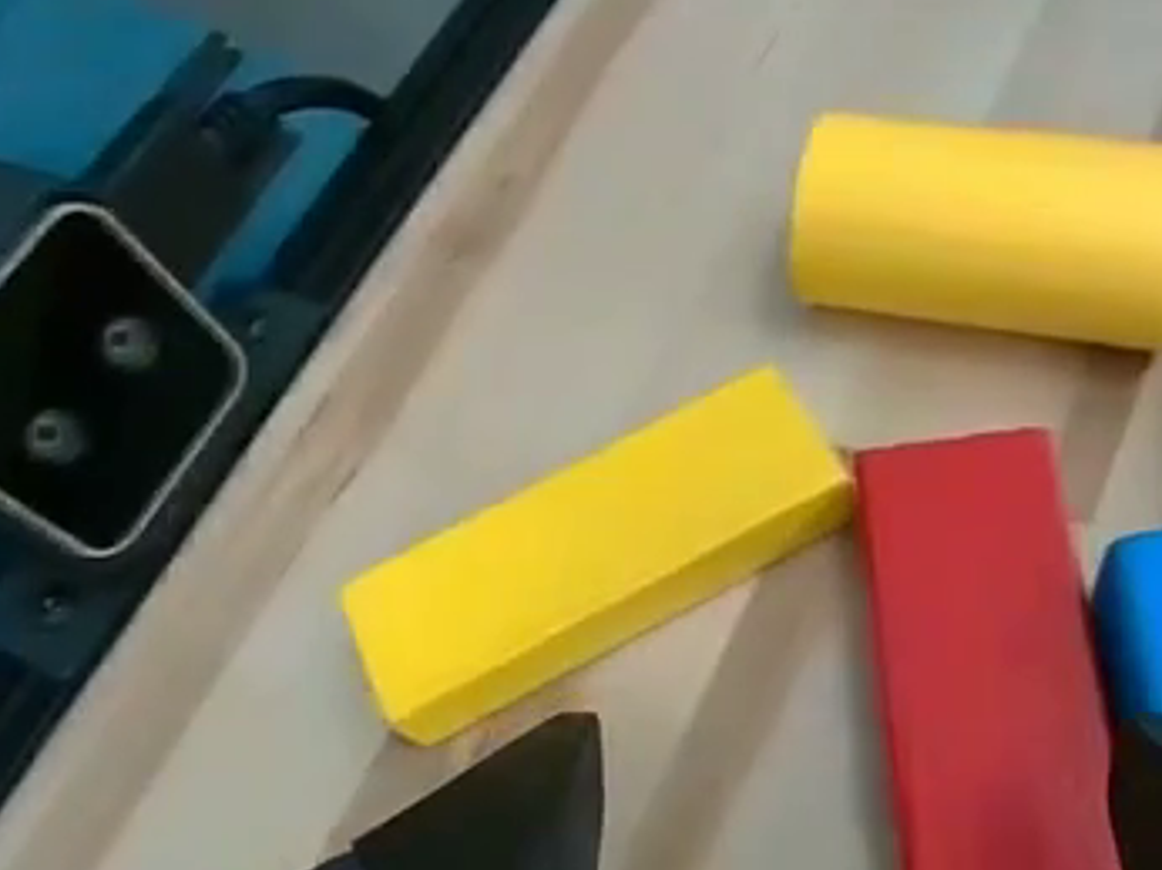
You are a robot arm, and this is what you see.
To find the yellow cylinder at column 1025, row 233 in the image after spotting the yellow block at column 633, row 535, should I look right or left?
Right.
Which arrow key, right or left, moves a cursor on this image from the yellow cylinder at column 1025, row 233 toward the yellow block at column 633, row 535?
Left.
